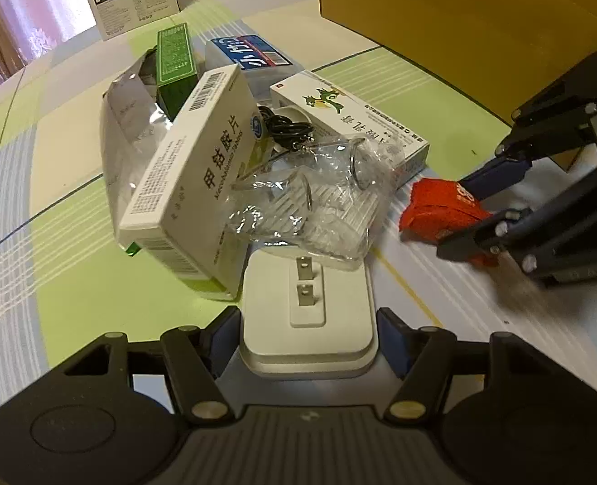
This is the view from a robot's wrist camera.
Estimate depth: the white plug located at column 307, row 319.
(A) 9.7cm
(B) 13.9cm
(C) 19.8cm
(B)
Please report the distance between the lens and point column 305, row 394.
(A) 15.6cm
(B) 10.8cm
(A)
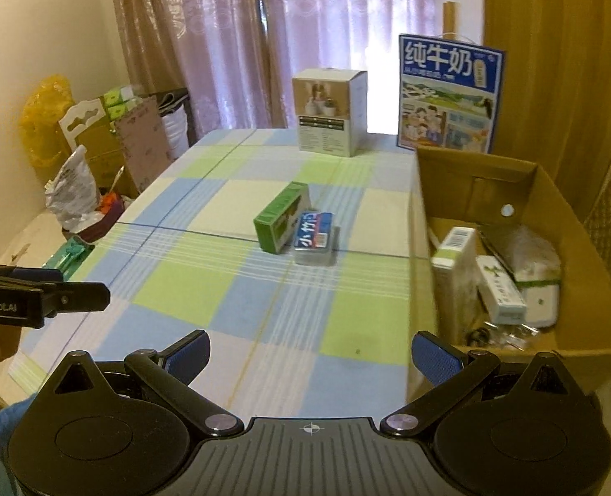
Estimate depth: the green box located at column 280, row 222.
(A) 22.0cm
(B) 196.8cm
(C) 94.9cm
(D) 45.7cm
(D)
Please report the distance between the lens and the blue label located at column 315, row 240.
(A) 44.1cm
(B) 71.2cm
(A)
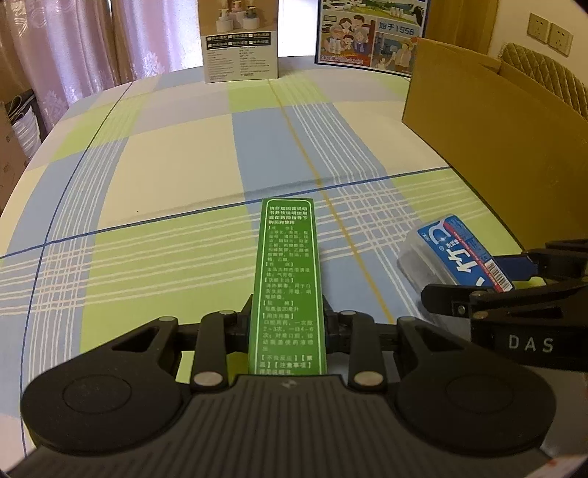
Estimate depth: the green medicine carton located at column 289, row 283.
(A) 12.0cm
(B) 2.9cm
(C) 5.9cm
(D) 1.5cm
(A)
Please report the distance between the lens and point column 352, row 419.
(A) 8.0cm
(B) 4.7cm
(C) 13.6cm
(D) 2.8cm
(B)
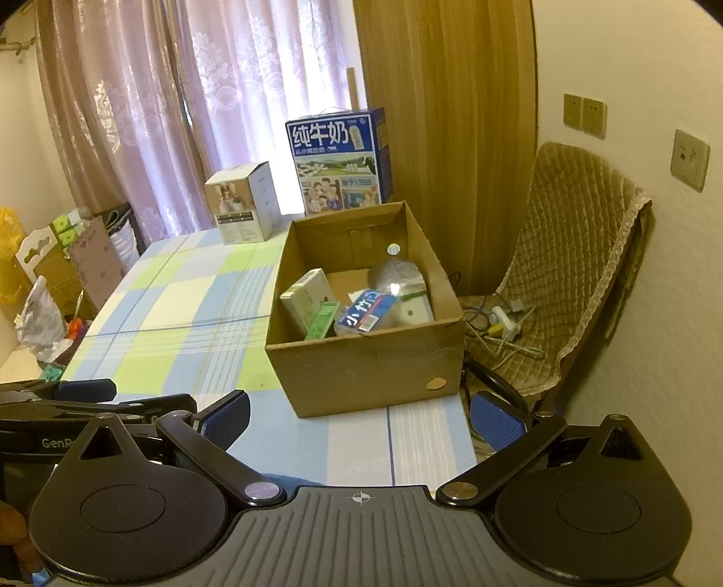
Estimate depth: the tan quilted cover located at column 574, row 271.
(A) 44.3cm
(B) 68.3cm
(C) 105.6cm
(B)
Please report the distance between the lens and point column 153, row 101.
(A) 62.7cm
(B) 126.3cm
(B)
